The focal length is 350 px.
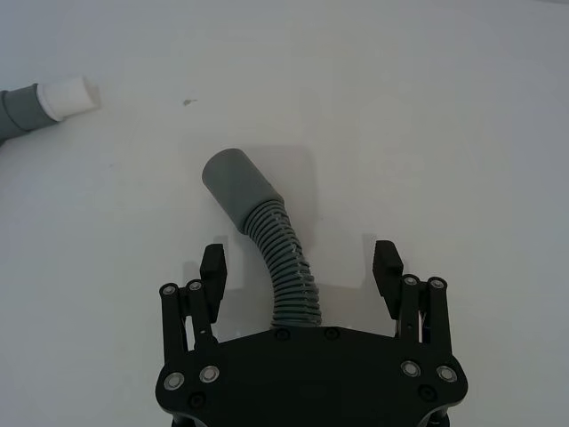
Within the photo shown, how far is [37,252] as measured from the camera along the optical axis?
190mm

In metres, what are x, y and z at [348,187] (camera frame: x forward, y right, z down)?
(0.195, 0.035, -0.015)

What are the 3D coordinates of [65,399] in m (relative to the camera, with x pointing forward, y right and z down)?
(0.161, -0.103, 0.087)

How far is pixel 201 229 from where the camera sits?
0.190 meters

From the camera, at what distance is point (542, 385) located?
0.151 m

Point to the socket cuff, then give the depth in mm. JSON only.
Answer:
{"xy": [236, 189], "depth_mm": 172}

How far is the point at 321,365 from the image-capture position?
10.4 cm

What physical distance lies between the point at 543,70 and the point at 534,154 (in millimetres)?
65

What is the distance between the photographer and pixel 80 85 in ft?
0.708

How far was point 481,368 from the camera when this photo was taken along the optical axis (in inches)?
6.05

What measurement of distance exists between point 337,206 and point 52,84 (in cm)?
18.9

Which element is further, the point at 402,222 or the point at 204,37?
the point at 204,37

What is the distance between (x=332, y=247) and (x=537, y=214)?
0.110 m

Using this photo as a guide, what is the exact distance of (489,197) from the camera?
0.188 metres

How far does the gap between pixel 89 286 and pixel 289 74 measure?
17.3cm

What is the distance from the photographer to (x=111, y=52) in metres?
0.244
